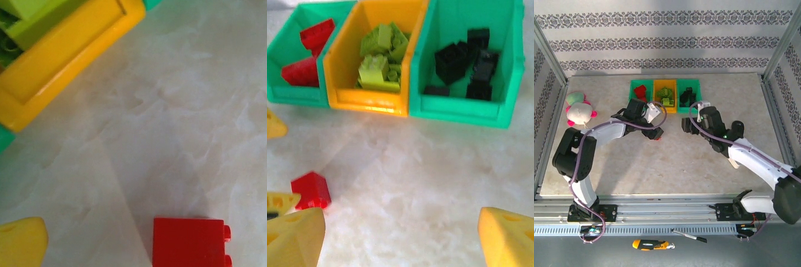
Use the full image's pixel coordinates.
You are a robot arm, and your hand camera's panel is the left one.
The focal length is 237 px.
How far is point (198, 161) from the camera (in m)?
0.169
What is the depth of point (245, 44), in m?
0.195
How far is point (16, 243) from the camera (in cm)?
7.6
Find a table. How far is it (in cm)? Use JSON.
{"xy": [238, 107], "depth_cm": 18.0}
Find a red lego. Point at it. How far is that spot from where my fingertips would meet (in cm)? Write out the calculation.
Where the fingertips would meet: pixel (158, 231), depth: about 9.4 cm
Red lego: pixel (190, 249), depth: about 12.5 cm
Forward = object depth - fingertip depth = 12.5 - 9.4 = 3.1 cm
Right of the fingertips: about 1.7 cm
Down from the fingertips: about 2.1 cm
Distance = sqrt(forward^2 + right^2 + down^2) = sqrt(3.1^2 + 1.7^2 + 2.1^2) = 4.1 cm
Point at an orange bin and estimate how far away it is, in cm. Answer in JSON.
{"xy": [59, 60], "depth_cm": 14.3}
